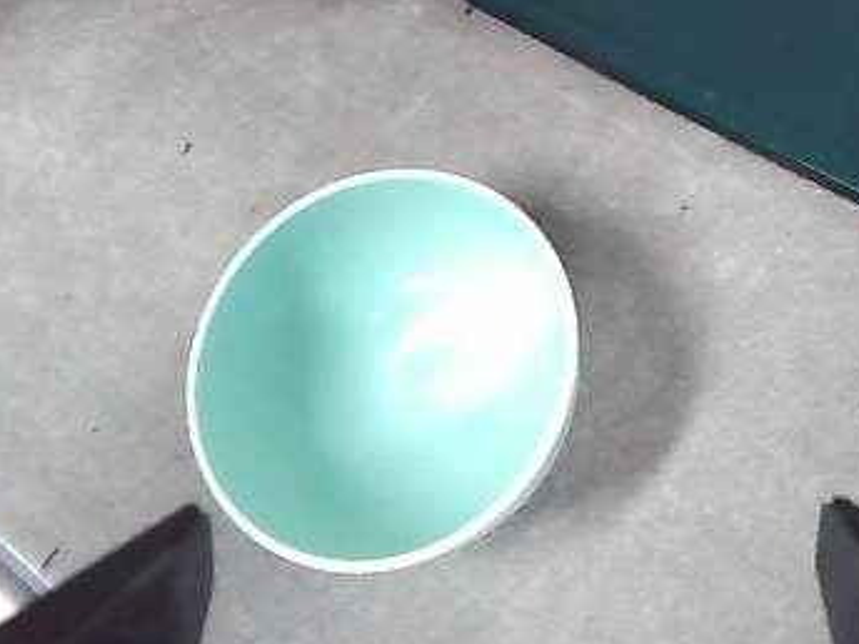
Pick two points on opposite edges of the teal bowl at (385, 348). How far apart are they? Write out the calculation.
Physical size ≈ 12.0 cm
Opposite edges: (383, 173), (383, 570)
Size in the image = 570 - 173 = 397 px
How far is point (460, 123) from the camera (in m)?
0.41
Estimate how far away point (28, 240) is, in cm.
44.5
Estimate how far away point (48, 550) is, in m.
0.39
